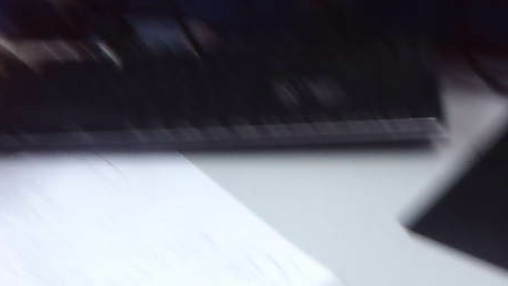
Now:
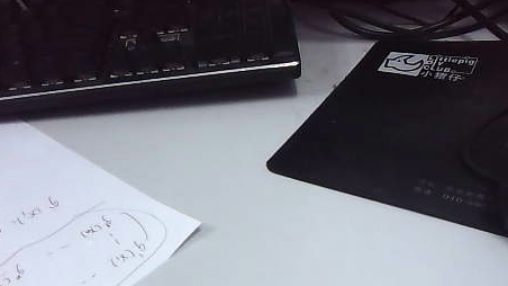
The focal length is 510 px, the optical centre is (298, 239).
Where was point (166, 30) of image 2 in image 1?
[318, 84]
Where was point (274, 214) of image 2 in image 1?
[409, 276]
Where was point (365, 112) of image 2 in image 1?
[506, 177]
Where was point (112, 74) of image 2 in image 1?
[267, 123]
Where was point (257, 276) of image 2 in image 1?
out of view
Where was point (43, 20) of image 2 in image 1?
[209, 66]
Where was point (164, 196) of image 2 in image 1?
[305, 244]
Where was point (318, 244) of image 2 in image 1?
out of view
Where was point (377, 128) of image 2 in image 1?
out of view
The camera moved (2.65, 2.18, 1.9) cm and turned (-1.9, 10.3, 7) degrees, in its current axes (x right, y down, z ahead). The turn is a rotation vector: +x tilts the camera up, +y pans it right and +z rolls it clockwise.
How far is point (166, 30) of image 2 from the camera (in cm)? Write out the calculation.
In image 1: (318, 84)
Lens distortion: small
Corrected for the turn = (318, 84) rotated by (1.9, -10.3, -7) degrees = (205, 68)
Parallax in x = 205 - 166 = 39 px
Pixels from centre = 205 - 298 = -93 px
Depth = (focal length * move right - pixels from centre * move ahead) / parallax = (510 * 2.65 - (-93) * 1.9) / 39 = (1351.5 - (-176.7)) / 39 = 1528.2 / 39 = 39.2 cm
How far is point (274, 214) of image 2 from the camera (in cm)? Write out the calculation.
In image 1: (409, 276)
Lens distortion: small
Corrected for the turn = (409, 276) rotated by (1.9, -10.3, -7) degrees = (318, 250)
Parallax in x = 318 - 274 = 44 px
Pixels from centre = 318 - 298 = 20 px
Depth = (focal length * move right - pixels from centre * move ahead) / parallax = (510 * 2.65 - 20 * 1.9) / 44 = (1351.5 - 38) / 44 = 1313.5 / 44 = 29.9 cm
